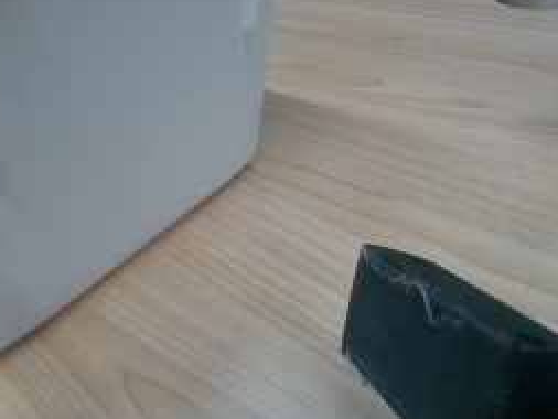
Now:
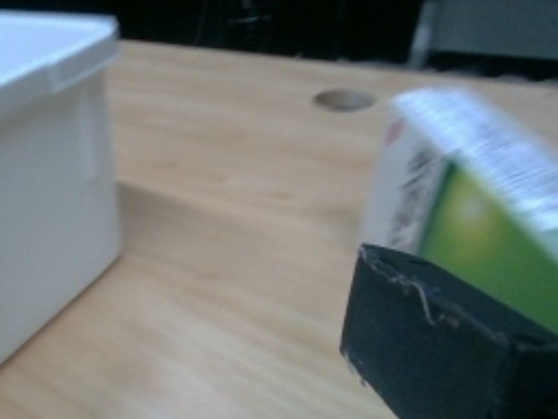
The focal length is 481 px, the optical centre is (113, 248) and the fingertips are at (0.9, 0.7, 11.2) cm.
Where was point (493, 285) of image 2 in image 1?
out of view
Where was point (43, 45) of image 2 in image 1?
out of view
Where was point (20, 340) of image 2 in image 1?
[128, 252]
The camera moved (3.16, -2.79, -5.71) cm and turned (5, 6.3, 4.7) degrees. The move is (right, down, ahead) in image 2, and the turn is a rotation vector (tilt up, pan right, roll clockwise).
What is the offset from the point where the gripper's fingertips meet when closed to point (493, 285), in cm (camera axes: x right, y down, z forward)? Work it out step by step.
Match in image 1: out of view, so can't triangulate
Depth by eye ≈ 14.5 cm
Right of the camera = (x - centre x) * depth / focal length = (493 - 113) * 14.5 / 481 = 11.5 cm
Down from the camera = (y - centre y) * depth / focal length = (285 - 248) * 14.5 / 481 = 1.1 cm
Offset = (right, down, depth) - fingertips = (11.5, 1.1, 14.5) - (0.9, 0.7, 11.2) = (10.6, 0.4, 3.3) cm
Between the fingers? no
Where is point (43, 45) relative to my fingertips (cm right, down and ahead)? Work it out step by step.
Match in image 1: out of view, so can't triangulate
Depth by eye ≈ 24.4 cm
Right of the camera = (x - centre x) * depth / focal length = (43 - 113) * 24.4 / 481 = -3.6 cm
Down from the camera = (y - centre y) * depth / focal length = (45 - 248) * 24.4 / 481 = -10.3 cm
Offset = (right, down, depth) - fingertips = (-3.6, -10.3, 24.4) - (0.9, 0.7, 11.2) = (-4.5, -11.0, 13.2) cm
Between the fingers? no
